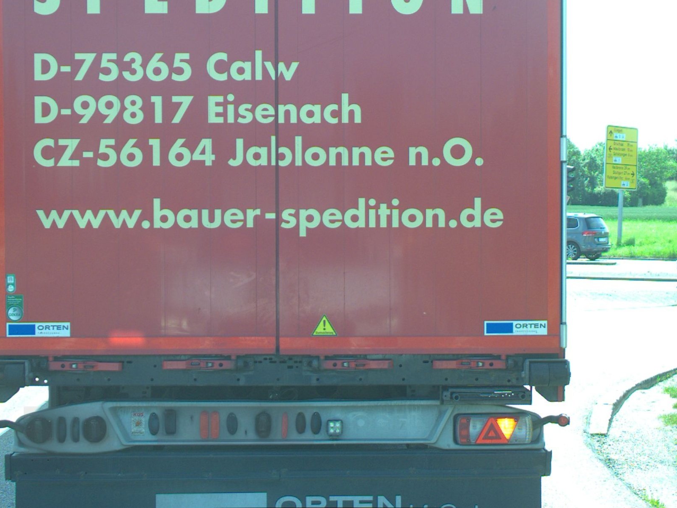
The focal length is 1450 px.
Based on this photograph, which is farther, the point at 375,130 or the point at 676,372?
the point at 676,372

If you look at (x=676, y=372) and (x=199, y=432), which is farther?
(x=676, y=372)

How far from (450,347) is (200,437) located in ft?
4.06

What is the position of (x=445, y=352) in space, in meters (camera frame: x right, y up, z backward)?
(0.47, -0.43, -6.34)

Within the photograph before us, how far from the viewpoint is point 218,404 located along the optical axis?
8.56 m

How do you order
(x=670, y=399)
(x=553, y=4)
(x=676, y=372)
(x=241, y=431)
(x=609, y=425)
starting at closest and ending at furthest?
1. (x=553, y=4)
2. (x=241, y=431)
3. (x=609, y=425)
4. (x=670, y=399)
5. (x=676, y=372)

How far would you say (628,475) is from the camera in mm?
9250

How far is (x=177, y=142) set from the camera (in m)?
6.41

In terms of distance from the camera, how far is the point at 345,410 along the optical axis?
843 centimetres

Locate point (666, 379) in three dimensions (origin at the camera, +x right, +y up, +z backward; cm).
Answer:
(315, -120, -1394)

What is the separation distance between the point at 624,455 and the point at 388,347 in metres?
4.14

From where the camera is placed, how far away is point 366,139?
6.35m

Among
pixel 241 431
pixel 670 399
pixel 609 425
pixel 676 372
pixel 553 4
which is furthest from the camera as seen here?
pixel 676 372

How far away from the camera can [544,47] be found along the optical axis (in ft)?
20.5

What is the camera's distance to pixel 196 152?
6285 mm

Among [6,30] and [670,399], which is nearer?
[6,30]

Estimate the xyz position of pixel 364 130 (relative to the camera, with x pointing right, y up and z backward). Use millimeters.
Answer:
(114, 547, -6462)

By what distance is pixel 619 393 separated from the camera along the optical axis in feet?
43.3

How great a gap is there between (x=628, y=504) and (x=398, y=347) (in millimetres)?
2409

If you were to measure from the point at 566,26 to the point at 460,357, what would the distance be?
4.92ft

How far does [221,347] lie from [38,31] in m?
1.58

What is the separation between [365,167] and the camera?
6452mm

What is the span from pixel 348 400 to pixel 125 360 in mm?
2516
